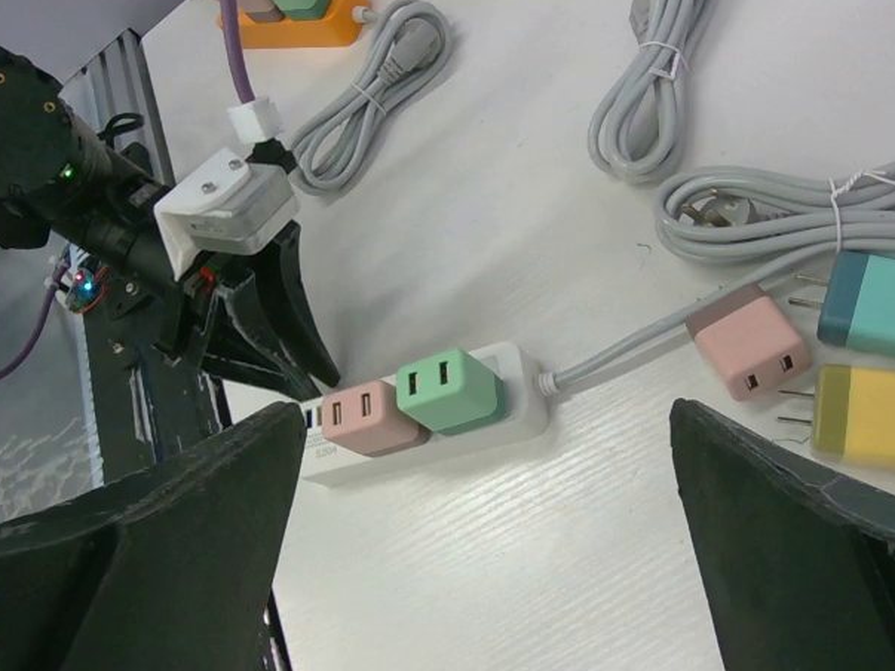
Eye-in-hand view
In the wrist camera's frame, what's the left/right, up/down and forward/back translation from the small dusty-pink plastic plug at (753, 346) to the green plug at (451, 391)? Use cm.
=> Left 14.3 centimetres / down 2.1 centimetres / forward 0.3 centimetres
Is the green plug at (451, 391) too wide to fit between gripper fingers that open to 7.9 centimetres? (yes/no)
=> No
Is the small dusty-pink plastic plug at (753, 346) more than 2.7 centimetres wide? (yes/no)
=> Yes
